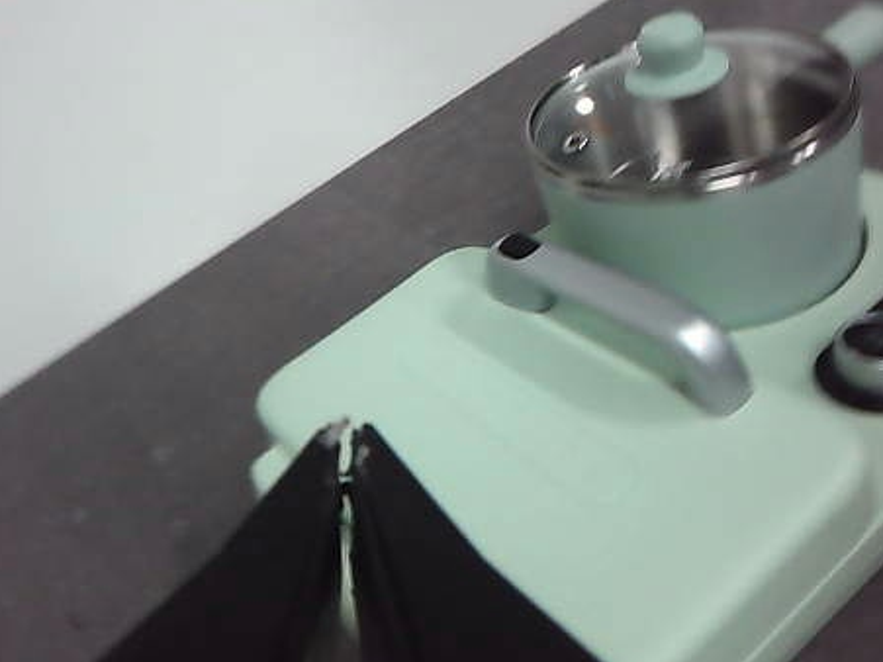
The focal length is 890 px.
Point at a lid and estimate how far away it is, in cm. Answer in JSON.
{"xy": [690, 112], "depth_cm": 43.8}
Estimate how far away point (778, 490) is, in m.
0.323
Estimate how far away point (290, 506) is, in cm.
9.6
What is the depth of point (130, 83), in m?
0.720
